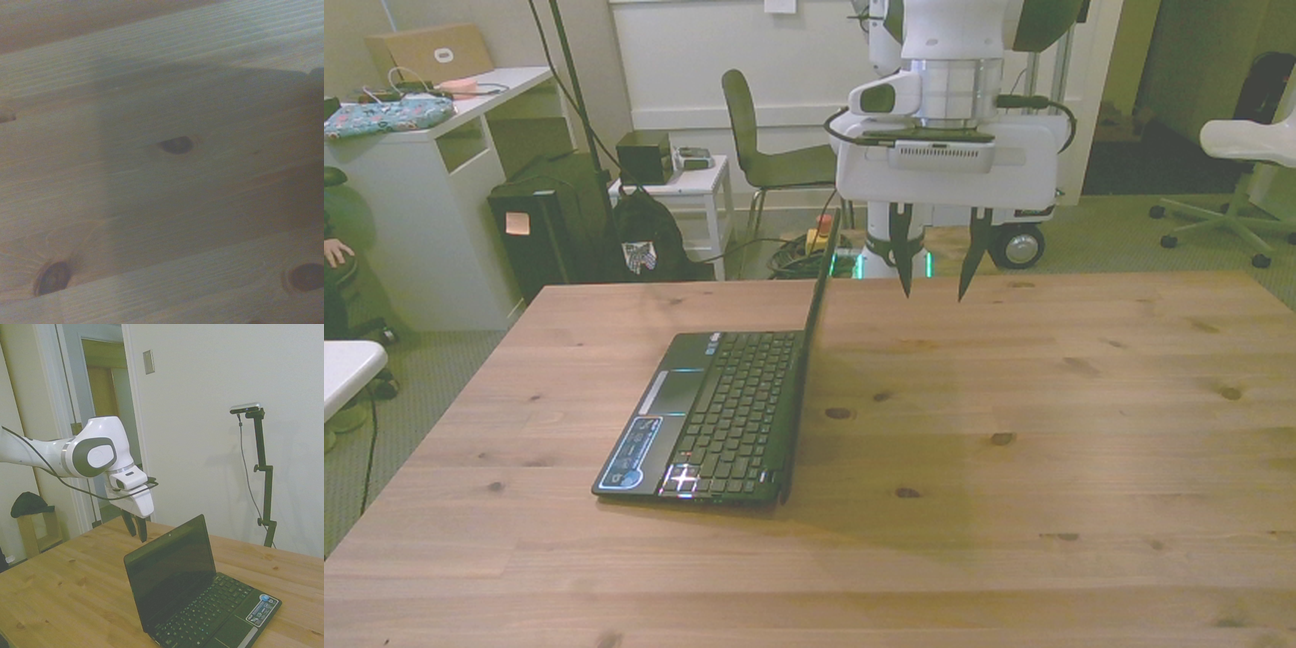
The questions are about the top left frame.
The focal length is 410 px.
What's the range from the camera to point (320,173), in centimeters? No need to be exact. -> 33 centimeters
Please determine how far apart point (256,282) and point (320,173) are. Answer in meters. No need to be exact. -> 0.10 meters
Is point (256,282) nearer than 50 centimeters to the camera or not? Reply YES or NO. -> YES
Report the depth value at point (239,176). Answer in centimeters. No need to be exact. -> 33 centimeters
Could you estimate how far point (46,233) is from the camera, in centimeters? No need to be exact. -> 31 centimeters
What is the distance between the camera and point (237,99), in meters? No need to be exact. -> 0.34 meters
